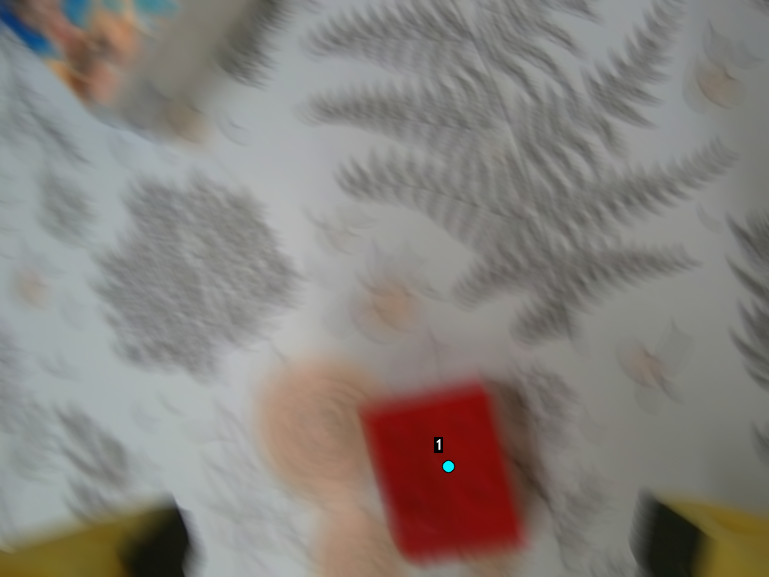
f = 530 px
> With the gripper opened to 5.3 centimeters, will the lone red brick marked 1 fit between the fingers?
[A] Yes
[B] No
[A] Yes
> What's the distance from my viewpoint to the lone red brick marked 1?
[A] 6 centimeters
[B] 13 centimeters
[B] 13 centimeters
